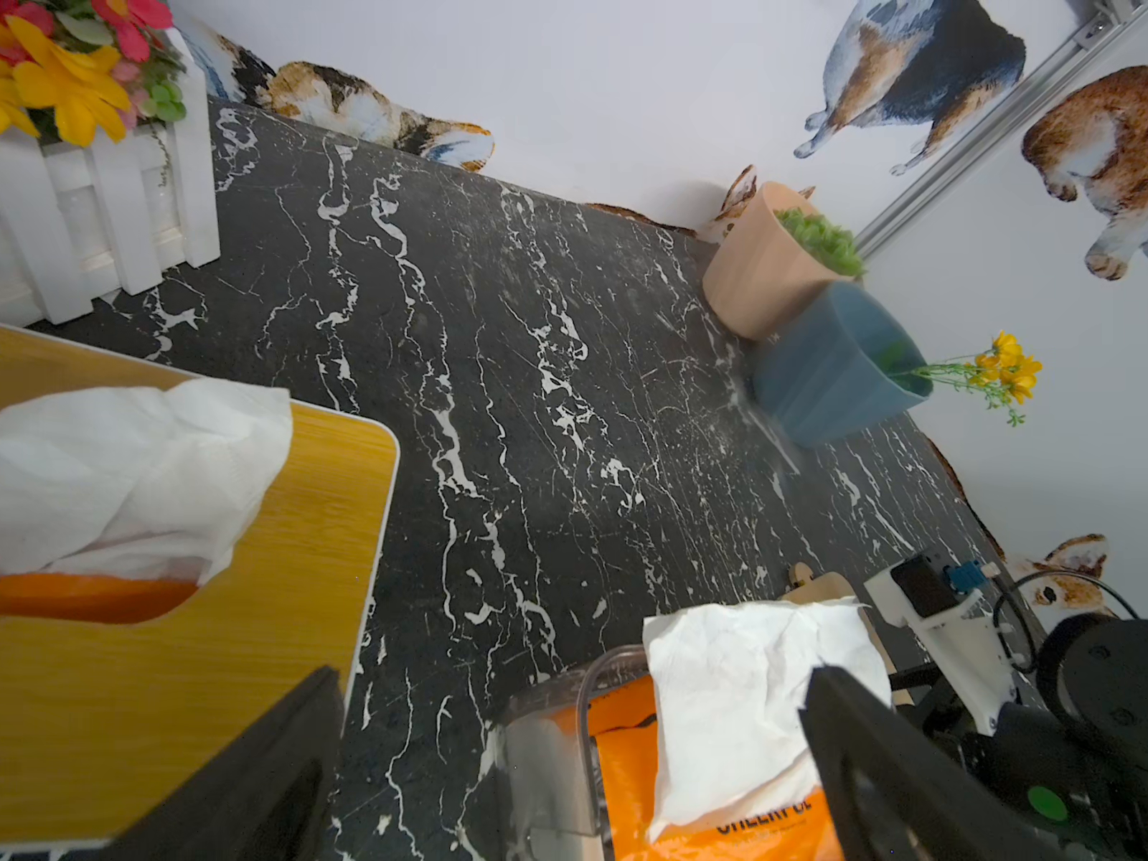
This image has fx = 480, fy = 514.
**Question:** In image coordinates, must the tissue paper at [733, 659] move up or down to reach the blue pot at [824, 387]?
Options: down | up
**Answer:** up

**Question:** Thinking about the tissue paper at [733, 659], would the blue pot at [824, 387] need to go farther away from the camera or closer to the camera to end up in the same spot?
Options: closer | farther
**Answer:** closer

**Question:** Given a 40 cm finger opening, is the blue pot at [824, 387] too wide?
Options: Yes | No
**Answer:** No

